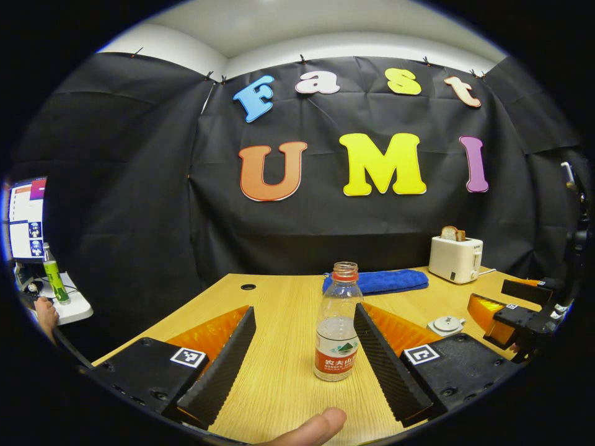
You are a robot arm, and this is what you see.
1. Roughly how far is the surface at column 360, row 154 from the surface at column 414, row 153 in the actual scene?
[A] 9.1 inches [B] 12.8 inches
A
2. Could you tell me how far apart the surface at column 165, row 195 and the surface at column 411, row 119 really are?
[A] 159.7 inches [B] 83.1 inches [C] 306.9 inches [D] 43.3 inches
D
3. What is the depth value of the surface at column 353, row 175?
[A] 48.7 inches [B] 27.0 inches [C] 15.0 inches
B
4. Give me the direct distance from the surface at column 353, row 175 to the surface at column 297, row 204.
[A] 6.2 inches [B] 9.4 inches
B
5. Say the depth of the surface at column 326, row 170.
[A] 88.6 inches [B] 28.0 inches [C] 60.3 inches [D] 41.1 inches
B
